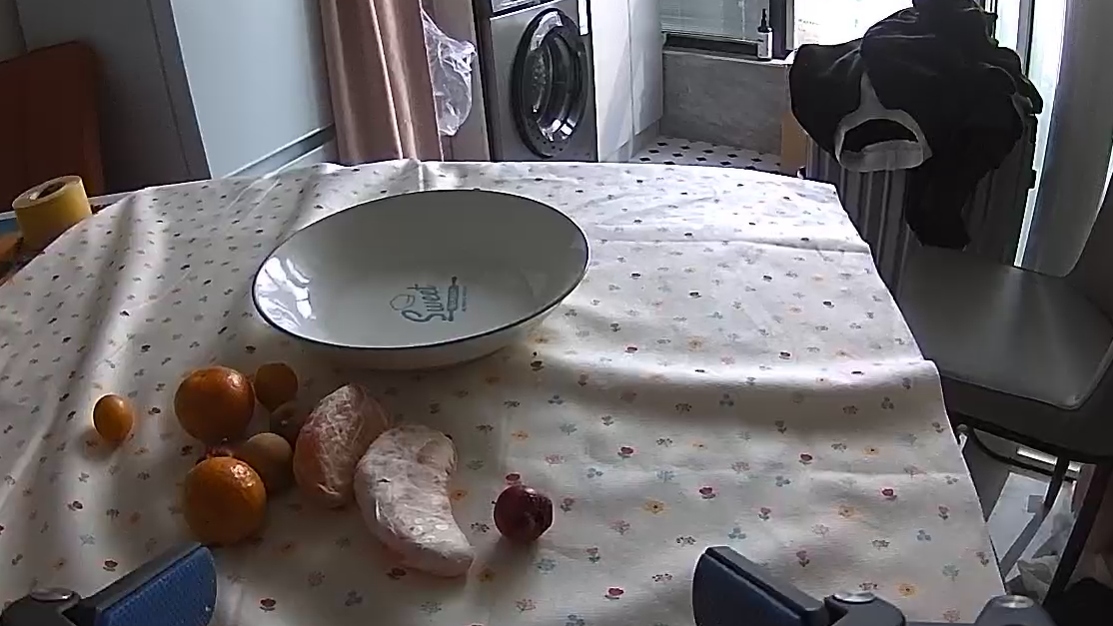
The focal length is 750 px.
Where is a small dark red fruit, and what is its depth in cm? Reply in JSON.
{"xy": [521, 512], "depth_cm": 30.2}
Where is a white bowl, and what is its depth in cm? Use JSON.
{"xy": [427, 278], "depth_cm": 49.9}
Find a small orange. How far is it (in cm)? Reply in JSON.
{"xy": [227, 498], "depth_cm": 31.2}
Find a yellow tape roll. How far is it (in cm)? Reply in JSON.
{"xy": [55, 206], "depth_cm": 66.3}
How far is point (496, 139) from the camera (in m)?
1.873
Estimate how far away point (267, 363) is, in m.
0.439
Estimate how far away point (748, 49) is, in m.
2.558
